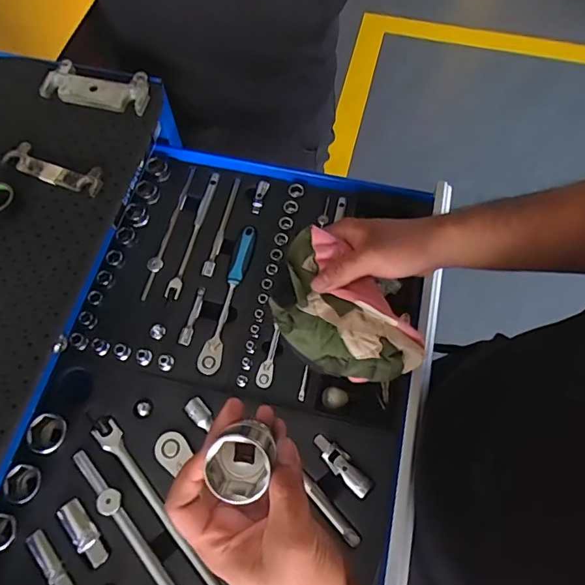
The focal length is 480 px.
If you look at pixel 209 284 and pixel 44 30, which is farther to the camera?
pixel 44 30

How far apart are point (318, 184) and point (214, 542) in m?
0.44

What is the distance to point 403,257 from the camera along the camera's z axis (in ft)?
1.36

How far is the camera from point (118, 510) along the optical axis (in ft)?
1.53

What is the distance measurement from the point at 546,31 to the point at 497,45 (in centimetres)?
55.4

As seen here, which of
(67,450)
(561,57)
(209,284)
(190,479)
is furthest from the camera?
(561,57)

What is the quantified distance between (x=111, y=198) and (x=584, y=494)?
1.778 feet

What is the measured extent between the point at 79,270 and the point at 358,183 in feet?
1.13

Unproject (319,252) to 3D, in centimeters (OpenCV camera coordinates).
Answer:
(2.4, -3.6, 42.6)

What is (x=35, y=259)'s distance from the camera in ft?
1.62

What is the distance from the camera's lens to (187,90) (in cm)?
67.1

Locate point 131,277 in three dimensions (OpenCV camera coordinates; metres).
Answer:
(-0.195, -0.018, 0.573)

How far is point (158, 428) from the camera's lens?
19.74 inches

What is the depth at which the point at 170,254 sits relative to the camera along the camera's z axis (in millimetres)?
584

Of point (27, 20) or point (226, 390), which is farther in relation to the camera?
point (27, 20)

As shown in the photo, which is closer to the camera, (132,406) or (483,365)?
(483,365)

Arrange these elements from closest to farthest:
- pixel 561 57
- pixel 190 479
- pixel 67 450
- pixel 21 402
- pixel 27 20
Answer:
pixel 190 479, pixel 21 402, pixel 67 450, pixel 27 20, pixel 561 57

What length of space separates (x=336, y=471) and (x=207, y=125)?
528mm

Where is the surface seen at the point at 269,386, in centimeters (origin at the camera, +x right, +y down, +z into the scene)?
(-2.6, 10.2, 52.0)

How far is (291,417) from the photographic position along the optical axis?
50.1 centimetres

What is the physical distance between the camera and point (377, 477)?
479mm

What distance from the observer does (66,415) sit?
51.0 centimetres

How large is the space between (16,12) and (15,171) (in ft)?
1.90
